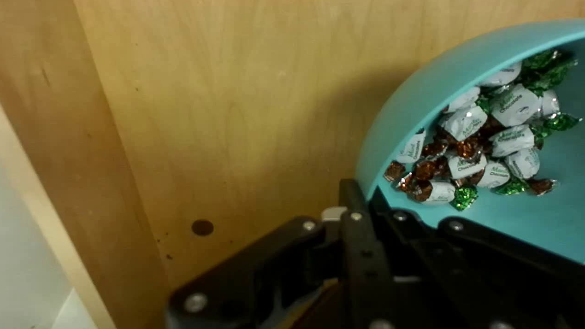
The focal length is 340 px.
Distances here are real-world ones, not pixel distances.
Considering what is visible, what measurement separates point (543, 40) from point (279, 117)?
17.3 cm

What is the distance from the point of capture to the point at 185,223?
0.999 feet

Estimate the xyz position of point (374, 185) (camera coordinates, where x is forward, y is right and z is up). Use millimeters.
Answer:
(145, 35, -9)

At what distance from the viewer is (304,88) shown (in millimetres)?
248

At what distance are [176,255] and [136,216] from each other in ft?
0.222

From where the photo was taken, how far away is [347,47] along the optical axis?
23.5cm

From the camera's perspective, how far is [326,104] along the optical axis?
256mm

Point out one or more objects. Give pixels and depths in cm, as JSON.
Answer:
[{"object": "wrapped chocolates", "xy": [496, 132], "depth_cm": 22.6}, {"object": "open drawer", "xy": [228, 100], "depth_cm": 24.8}, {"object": "blue bowl", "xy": [417, 97], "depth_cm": 14.0}]

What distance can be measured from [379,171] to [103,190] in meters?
0.184

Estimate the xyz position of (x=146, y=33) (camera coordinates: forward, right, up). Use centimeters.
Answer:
(22.1, -9.4, 8.5)

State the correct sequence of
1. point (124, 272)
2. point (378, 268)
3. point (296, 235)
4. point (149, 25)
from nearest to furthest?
1. point (378, 268)
2. point (296, 235)
3. point (149, 25)
4. point (124, 272)

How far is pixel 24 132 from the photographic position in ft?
0.523

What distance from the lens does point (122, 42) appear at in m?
0.223

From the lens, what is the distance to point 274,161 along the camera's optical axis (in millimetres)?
278

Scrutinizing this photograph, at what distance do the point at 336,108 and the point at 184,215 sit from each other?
162mm

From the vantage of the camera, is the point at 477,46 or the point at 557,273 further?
the point at 477,46

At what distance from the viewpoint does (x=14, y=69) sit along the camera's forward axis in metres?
0.157

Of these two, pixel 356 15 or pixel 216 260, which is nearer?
pixel 356 15
